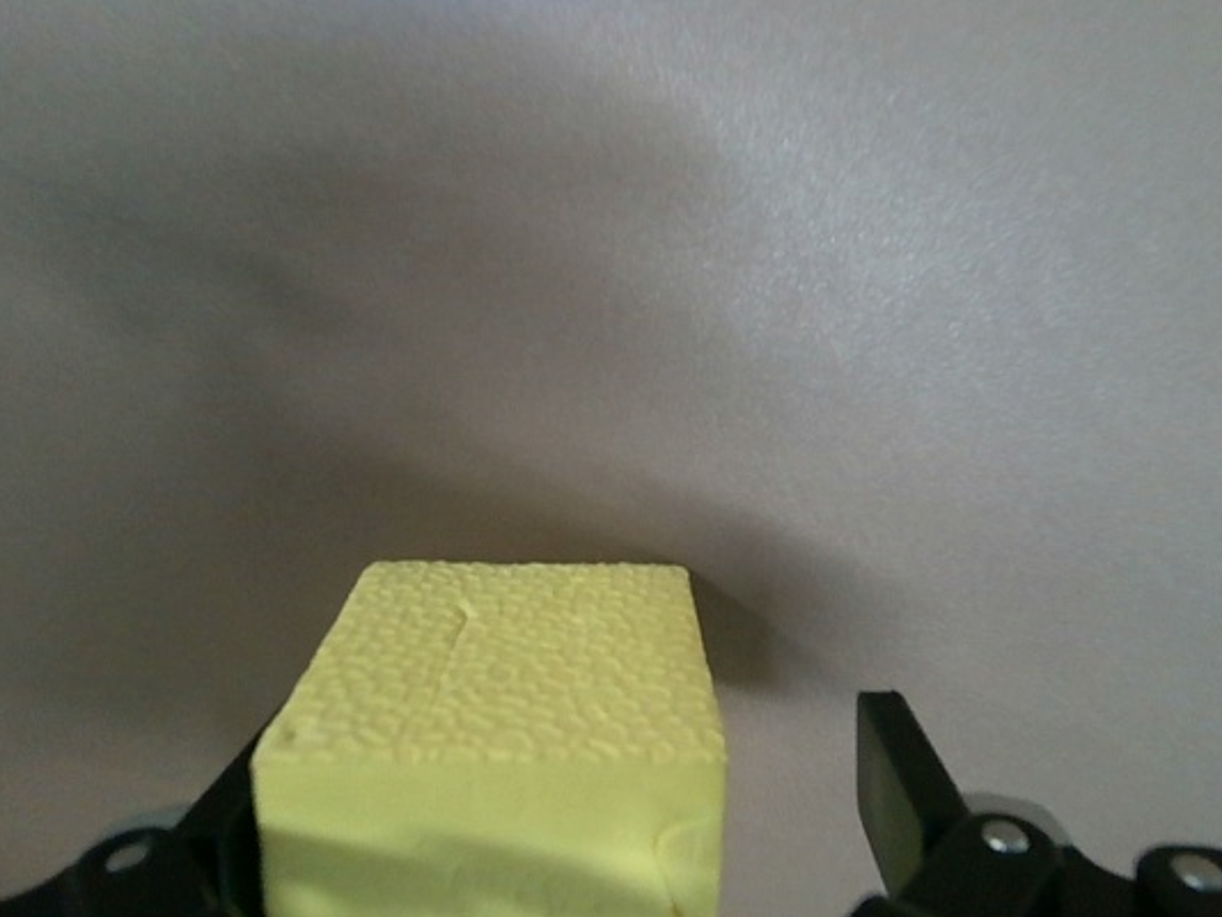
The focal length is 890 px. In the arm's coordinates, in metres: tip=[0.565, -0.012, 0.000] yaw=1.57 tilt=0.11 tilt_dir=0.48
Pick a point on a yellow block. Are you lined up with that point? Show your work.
Yellow block: at (496, 753)
Going straight down, the gripper lands at: (598, 694)
Offset right in the image ≈ -0.011 m
Offset up in the image ≈ 0.027 m, after correcting for the viewing angle (in raw pixels, the point is below the landing spot)
Image right, in the arm's axes = (cos(yaw), sin(yaw)) = (cos(1.57), sin(1.57)) = (0.001, 1.000)
Image up, in the arm's axes = (-sin(yaw), cos(yaw)) = (-1.000, 0.001)
Move = offset right · image right + offset up · image up = -0.011 · (0.001, 1.000) + 0.027 · (-1.000, 0.001) = (-0.027, -0.011) m
Target = tip + move = (0.565, -0.012) + (-0.027, -0.011) = (0.538, -0.023) m
Distance to move = √((-0.027)² + (-0.011)²) = 0.029 m
Lined up (within 0.02 m)? 0.029 ≥ 0.02, so no
